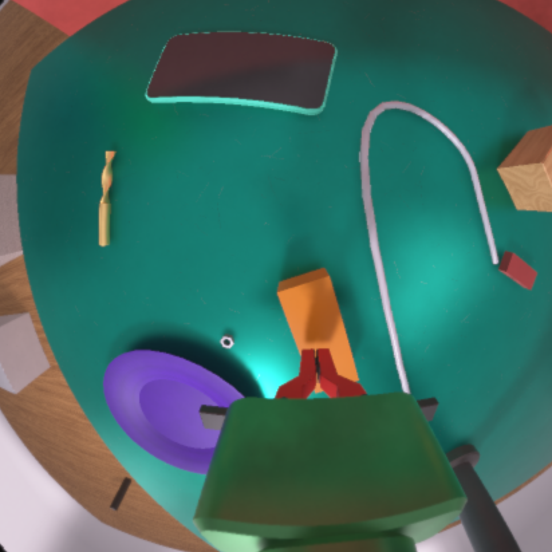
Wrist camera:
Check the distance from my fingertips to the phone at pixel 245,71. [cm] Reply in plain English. The distance from the fingertips to the phone at pixel 245,71 is 21.0 centimeters.
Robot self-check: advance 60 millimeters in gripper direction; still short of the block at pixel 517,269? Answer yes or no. no
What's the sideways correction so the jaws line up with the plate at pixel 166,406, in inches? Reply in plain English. The arm's lateral step to align the jaws with the plate at pixel 166,406 is 5.8 inches left.
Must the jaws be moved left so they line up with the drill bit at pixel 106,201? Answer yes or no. yes
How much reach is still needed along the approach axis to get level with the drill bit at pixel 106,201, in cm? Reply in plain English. Only counting the approach direction, the drill bit at pixel 106,201 is forward of the fingertip plane by 2.7 centimeters.
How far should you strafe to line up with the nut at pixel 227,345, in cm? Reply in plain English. The lateral offset of the nut at pixel 227,345 from the gripper fingertips is 6.9 centimeters left.
